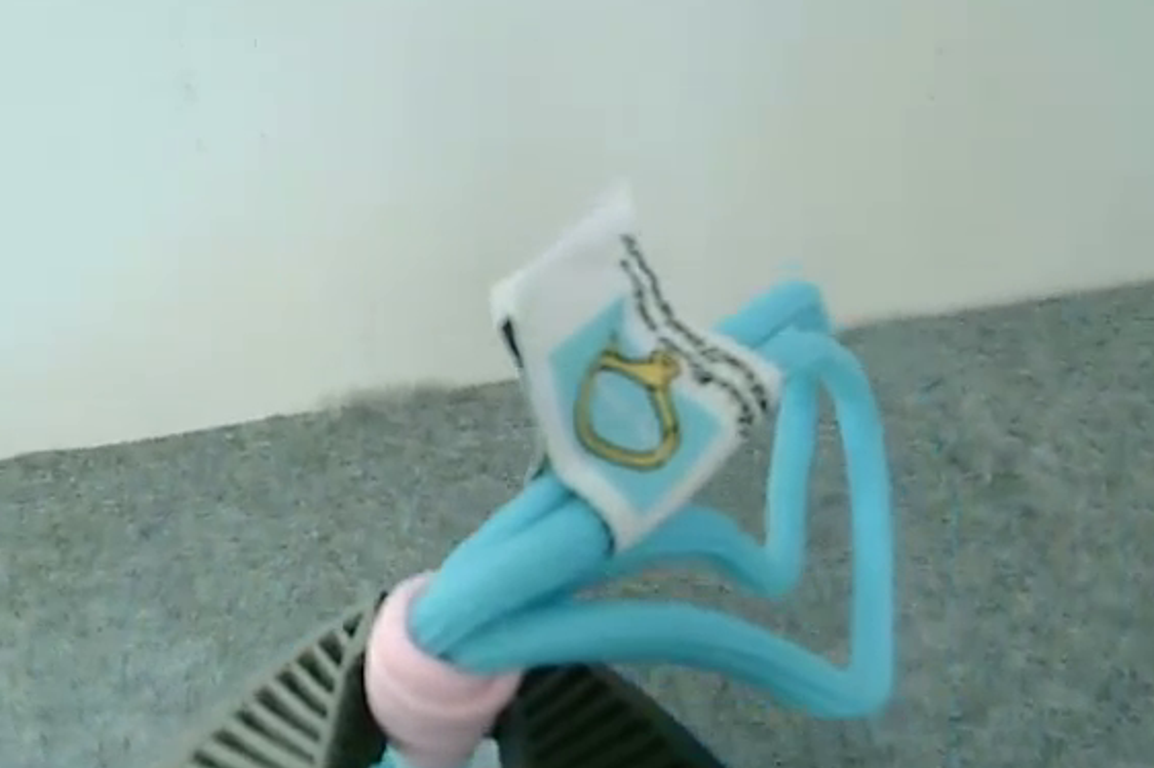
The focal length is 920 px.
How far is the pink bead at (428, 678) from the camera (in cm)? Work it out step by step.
Real span ~ 1.9 cm
Endpoints: (376, 617), (480, 738)
Span in pixels = sqrt((480 - 376)**2 + (738 - 617)**2) = 160 px
Distance from the camera = focal length * real span / span in pixels = 920 * 1.9 / 160 = 10.9 cm
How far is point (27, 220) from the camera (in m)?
0.348
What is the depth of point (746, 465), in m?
0.383
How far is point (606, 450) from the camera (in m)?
0.095
